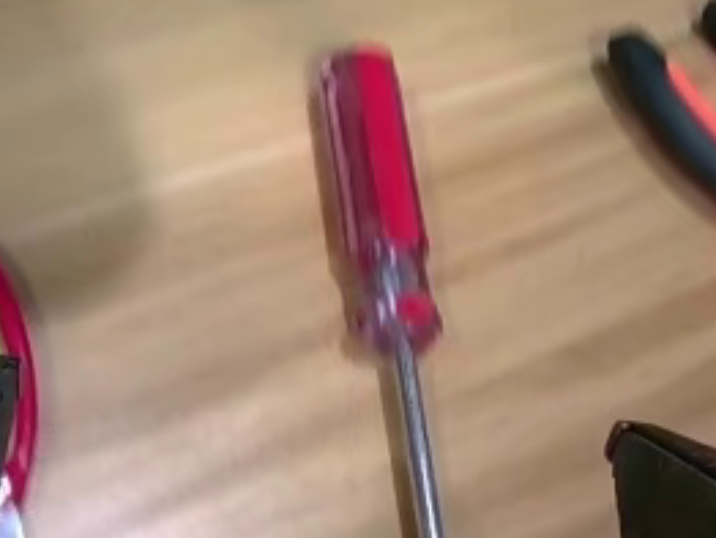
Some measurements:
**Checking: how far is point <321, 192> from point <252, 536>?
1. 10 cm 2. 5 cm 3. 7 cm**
1.

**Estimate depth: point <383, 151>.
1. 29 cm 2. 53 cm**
1.

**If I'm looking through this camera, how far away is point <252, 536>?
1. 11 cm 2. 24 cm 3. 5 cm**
2.

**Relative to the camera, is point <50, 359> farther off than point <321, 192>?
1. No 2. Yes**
1.

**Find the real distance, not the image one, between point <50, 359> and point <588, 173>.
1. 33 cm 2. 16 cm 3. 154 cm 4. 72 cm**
2.

